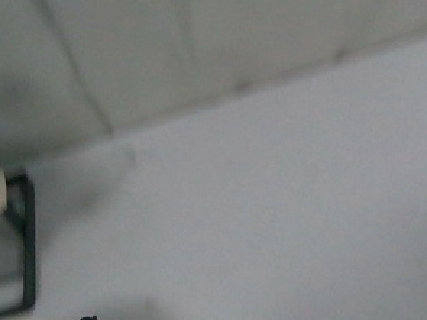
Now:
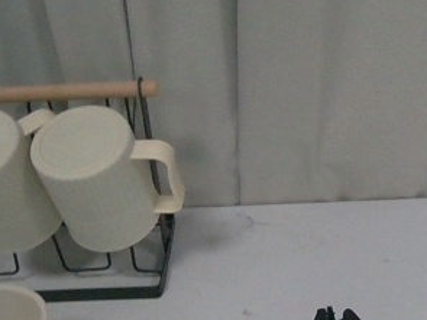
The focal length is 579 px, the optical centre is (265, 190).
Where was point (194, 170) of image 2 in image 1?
[32, 111]
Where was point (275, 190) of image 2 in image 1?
[152, 104]
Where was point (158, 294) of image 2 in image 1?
[29, 306]
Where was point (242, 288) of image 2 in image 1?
[138, 264]
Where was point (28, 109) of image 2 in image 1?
out of view
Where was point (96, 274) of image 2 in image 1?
out of view
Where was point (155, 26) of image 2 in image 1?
out of view
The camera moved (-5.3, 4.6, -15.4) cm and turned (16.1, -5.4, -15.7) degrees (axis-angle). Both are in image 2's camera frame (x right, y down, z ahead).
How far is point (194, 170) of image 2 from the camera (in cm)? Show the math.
Same point in image 1: (32, 111)
Lens distortion: small
With the camera's turn undone = (32, 111) rotated by (-16.1, 5.4, 15.7) degrees = (102, 222)
Shift in x = 102 - 194 = -92 px
Pixels from centre = 102 - 265 = -163 px
Depth = (focal length * move right - pixels from centre * move ahead) / shift = (579 * (-5.3) - (-163) * (-15.4)) / (-92) = (-3068.7 - 2510.2) / (-92) = -5578.9 / (-92) = 60.6 cm
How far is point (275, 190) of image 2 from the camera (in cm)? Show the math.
Same point in image 1: (152, 104)
Lens distortion: small
With the camera's turn undone = (152, 104) rotated by (-16.1, 5.4, 15.7) degrees = (213, 246)
Shift in x = 213 - 275 = -62 px
Pixels from centre = 213 - 265 = -52 px
Depth = (focal length * move right - pixels from centre * move ahead) / shift = (579 * (-5.3) - (-52) * (-15.4)) / (-62) = (-3068.7 - 800.8) / (-62) = -3869.5 / (-62) = 62.4 cm
